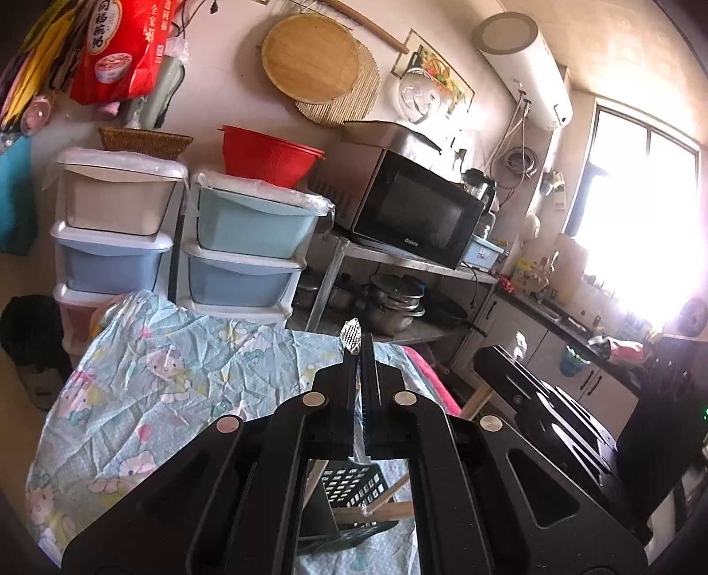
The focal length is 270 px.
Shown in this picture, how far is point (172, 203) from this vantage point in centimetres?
51.9

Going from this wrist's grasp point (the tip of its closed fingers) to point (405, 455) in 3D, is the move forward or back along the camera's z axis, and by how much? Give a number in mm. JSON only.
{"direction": "back", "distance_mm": 64}

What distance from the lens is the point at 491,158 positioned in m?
1.508

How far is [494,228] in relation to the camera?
1.693 metres

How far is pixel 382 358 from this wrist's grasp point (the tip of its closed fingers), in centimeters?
55.9

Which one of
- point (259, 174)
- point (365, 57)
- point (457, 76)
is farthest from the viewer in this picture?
point (457, 76)

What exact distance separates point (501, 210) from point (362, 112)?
1.251 metres

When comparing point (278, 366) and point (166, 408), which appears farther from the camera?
point (278, 366)

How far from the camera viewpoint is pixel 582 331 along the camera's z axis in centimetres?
124.4

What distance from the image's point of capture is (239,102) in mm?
680

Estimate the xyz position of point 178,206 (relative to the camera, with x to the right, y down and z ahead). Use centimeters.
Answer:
(-41.1, -17.9, 53.3)

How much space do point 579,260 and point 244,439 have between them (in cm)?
218.9

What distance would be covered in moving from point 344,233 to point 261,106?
1.699 feet

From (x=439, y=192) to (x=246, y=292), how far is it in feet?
2.023

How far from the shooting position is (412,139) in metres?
0.699

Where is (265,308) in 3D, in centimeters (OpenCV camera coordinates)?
(-24.6, 7.6, 74.3)

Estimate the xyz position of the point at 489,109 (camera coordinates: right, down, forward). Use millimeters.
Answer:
(858, -1085, 1305)

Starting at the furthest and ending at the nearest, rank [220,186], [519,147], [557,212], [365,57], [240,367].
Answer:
[557,212] > [519,147] > [365,57] > [220,186] > [240,367]

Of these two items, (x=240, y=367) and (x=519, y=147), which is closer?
(x=240, y=367)

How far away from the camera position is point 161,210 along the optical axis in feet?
1.622

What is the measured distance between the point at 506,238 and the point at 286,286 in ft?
5.164

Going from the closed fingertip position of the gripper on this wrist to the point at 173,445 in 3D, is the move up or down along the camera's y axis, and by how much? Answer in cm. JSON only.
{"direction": "down", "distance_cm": 18.3}

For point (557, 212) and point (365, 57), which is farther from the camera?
point (557, 212)

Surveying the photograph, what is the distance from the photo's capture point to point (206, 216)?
532 mm

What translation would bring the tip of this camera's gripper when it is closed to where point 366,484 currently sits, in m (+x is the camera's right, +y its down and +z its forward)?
(0.016, 0.195, 0.116)

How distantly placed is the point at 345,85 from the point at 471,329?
1461 millimetres

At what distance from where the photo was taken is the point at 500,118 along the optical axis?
1.399 meters
